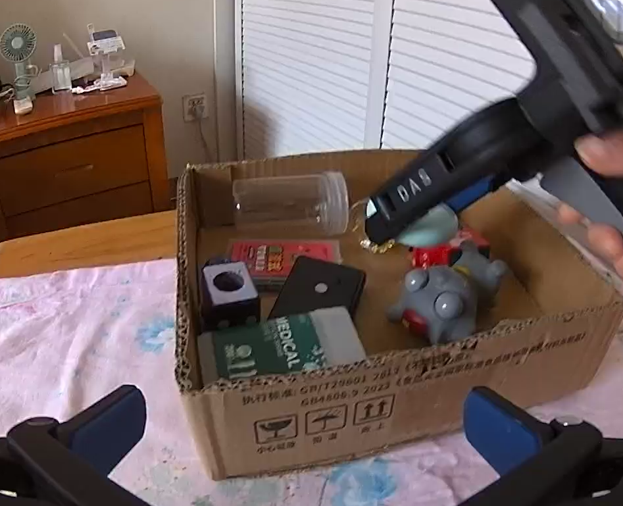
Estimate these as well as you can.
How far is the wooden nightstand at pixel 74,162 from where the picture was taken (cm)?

102 centimetres.

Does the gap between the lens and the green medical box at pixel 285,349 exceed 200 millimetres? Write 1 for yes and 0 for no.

1

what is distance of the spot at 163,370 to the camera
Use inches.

12 inches.

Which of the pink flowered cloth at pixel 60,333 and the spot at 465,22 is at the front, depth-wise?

The pink flowered cloth at pixel 60,333.

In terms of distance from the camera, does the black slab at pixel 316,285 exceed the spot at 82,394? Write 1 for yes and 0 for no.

1

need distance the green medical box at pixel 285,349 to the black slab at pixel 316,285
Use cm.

9 centimetres.

